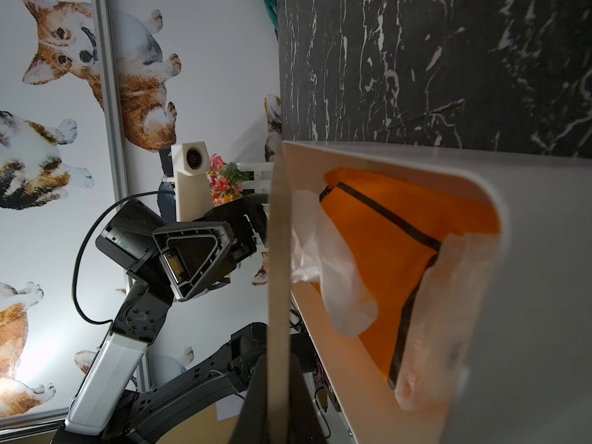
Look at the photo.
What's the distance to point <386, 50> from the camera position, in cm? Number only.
23.3
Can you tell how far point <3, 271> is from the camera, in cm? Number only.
56.9
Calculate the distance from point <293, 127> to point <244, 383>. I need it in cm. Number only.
46.3
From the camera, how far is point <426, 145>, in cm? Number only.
19.5
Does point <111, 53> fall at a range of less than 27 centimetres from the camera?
No
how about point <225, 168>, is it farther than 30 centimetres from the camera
Yes
